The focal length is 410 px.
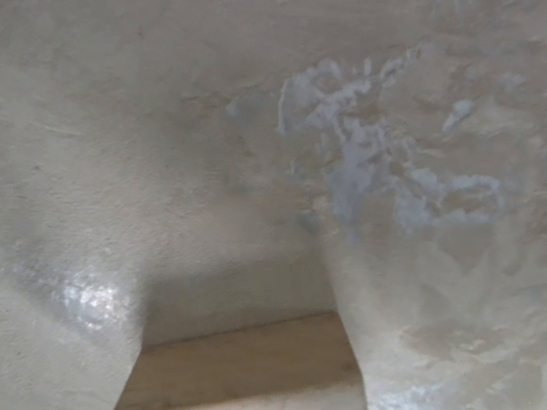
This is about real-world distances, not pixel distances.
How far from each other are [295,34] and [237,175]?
3.6 cm

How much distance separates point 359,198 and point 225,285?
44 millimetres

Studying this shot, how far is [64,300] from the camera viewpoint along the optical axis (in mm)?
116

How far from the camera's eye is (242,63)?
0.343 feet

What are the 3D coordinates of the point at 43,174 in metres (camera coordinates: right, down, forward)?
(-0.062, -0.008, 0.108)

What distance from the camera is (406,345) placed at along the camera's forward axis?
0.124 m

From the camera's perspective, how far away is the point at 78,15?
0.100 meters

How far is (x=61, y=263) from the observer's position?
0.114 metres

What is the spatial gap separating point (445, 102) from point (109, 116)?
8.7 cm

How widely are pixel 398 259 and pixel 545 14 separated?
0.219ft

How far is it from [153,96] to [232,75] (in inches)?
0.82

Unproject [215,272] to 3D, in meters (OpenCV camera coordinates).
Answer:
(-0.017, 0.018, 0.117)

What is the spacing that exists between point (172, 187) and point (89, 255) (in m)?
0.031

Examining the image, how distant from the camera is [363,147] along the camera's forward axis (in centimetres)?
11.1

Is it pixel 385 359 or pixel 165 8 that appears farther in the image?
pixel 385 359

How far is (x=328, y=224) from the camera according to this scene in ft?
0.377

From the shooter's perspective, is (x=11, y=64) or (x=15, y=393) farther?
(x=15, y=393)

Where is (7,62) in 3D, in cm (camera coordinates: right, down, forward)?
(-6.8, -3.4, 10.2)

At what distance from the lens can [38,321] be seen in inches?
4.63

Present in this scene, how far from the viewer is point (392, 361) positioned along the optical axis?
0.125 meters
